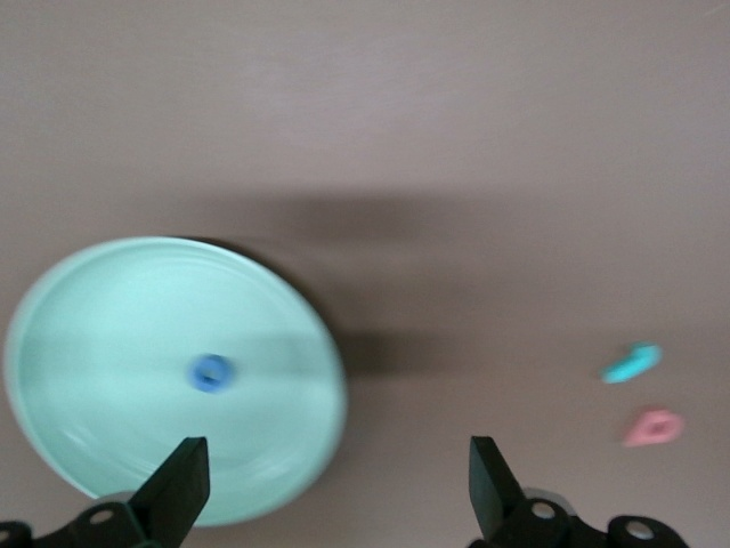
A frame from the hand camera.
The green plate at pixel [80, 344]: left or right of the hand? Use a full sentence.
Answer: Compared with the jaws, the green plate at pixel [80, 344] is off to the left.
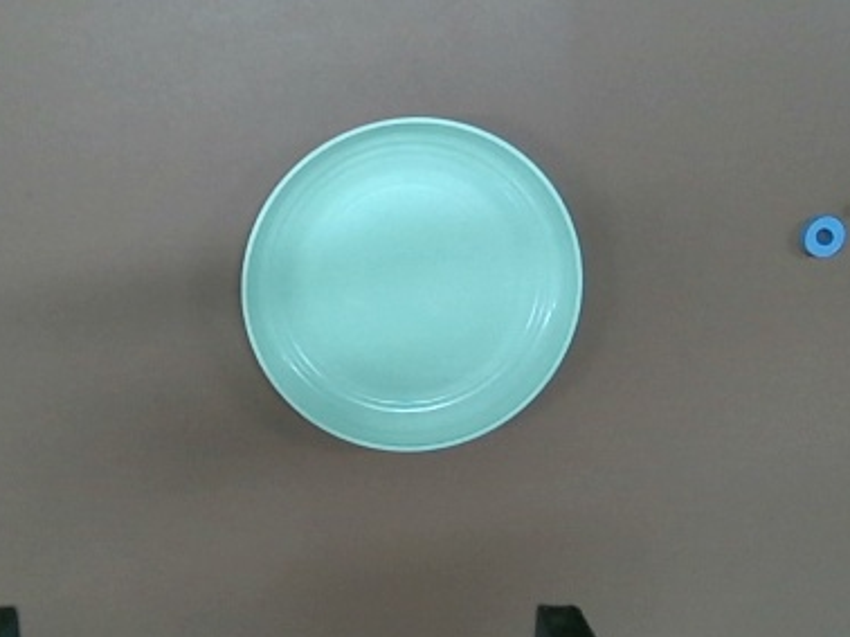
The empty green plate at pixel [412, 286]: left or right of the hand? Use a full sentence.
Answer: Compared with the jaws, the empty green plate at pixel [412, 286] is off to the right.
